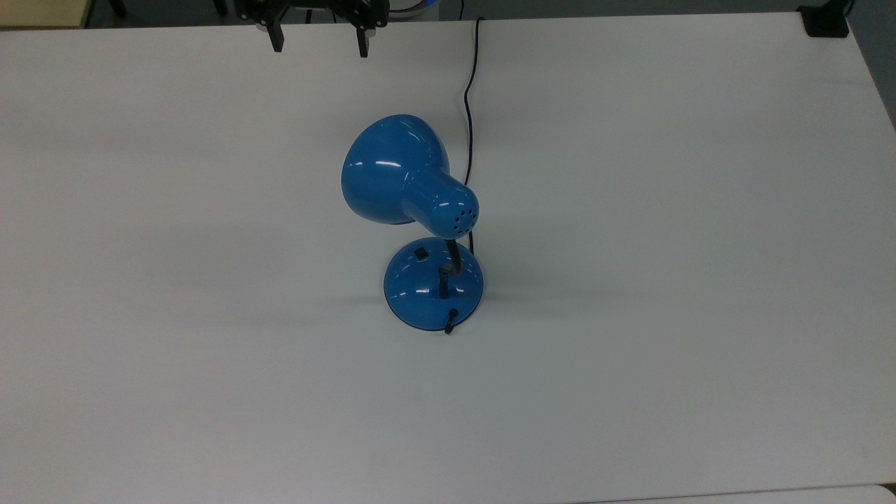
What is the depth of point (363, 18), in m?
0.623
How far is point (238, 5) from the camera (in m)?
0.615
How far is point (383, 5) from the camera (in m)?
0.627
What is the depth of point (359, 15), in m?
0.619
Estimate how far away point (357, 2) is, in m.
0.626
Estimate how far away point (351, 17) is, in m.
0.618
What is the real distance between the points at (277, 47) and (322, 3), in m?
0.084
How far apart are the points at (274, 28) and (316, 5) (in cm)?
6.5
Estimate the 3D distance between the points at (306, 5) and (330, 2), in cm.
2.9
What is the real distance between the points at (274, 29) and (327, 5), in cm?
7.8
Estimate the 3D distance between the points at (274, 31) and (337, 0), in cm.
8.9
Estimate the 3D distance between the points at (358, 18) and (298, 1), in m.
0.059
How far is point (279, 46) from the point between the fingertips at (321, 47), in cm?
4.4
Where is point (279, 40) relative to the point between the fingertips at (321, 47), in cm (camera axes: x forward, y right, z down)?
-0.8, -4.3, -0.5
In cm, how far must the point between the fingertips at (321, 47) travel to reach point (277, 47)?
4.6
